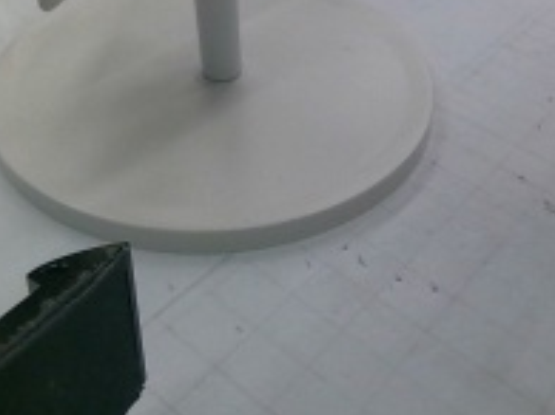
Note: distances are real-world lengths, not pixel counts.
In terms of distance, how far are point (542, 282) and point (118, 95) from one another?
8.06 inches

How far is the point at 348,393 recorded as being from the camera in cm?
20.2

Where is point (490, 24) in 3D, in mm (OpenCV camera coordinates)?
(130, -112, 366)

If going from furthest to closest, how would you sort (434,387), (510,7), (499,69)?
(510,7) → (499,69) → (434,387)

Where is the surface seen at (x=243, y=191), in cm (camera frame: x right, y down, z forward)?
(-1.3, -0.6, 25.3)

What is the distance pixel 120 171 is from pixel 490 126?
174mm

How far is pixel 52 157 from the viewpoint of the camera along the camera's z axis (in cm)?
26.8

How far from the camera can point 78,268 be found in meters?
0.091

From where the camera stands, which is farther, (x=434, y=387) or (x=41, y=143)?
(x=41, y=143)

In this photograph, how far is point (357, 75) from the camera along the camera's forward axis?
0.310 metres

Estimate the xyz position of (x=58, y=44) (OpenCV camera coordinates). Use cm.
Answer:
(-10.7, -8.1, 32.7)

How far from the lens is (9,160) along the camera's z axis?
10.53 inches

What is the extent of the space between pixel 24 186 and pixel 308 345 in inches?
5.18

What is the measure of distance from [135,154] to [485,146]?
15.9 cm

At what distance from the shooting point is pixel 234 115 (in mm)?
288

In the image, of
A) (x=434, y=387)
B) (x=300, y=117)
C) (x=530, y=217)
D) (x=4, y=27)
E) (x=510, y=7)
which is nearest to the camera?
(x=434, y=387)

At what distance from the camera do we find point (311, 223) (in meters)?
0.245

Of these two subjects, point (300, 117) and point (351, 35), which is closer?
point (300, 117)

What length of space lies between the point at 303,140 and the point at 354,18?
0.109 meters

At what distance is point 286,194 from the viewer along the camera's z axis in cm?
25.2

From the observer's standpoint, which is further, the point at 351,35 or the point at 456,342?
the point at 351,35

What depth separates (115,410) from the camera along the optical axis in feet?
0.296

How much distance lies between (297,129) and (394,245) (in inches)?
2.84
